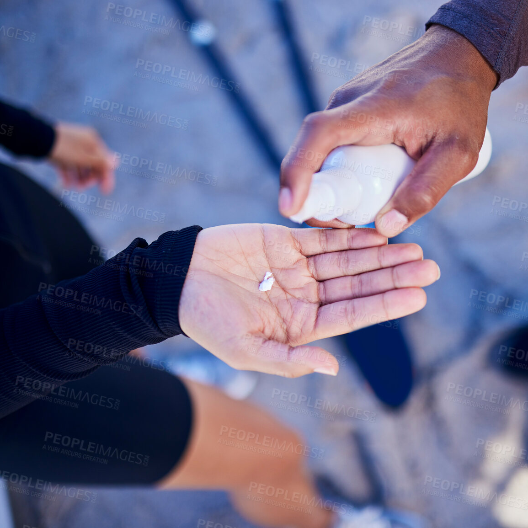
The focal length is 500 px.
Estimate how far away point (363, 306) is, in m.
0.352
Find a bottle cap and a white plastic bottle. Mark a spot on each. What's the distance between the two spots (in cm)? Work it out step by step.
Bottle cap: at (330, 195), depth ~ 31.4 cm
White plastic bottle: at (364, 182), depth ~ 32.8 cm
Difference in the image plane ~ 2.5 cm
Depth difference = 32.8 - 31.4 = 1.4 cm
Total distance = sqrt(difference in the image plane**2 + depth difference**2) = sqrt(2.5**2 + 1.4**2) = 2.9 cm
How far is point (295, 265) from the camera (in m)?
0.365
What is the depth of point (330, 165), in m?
0.330
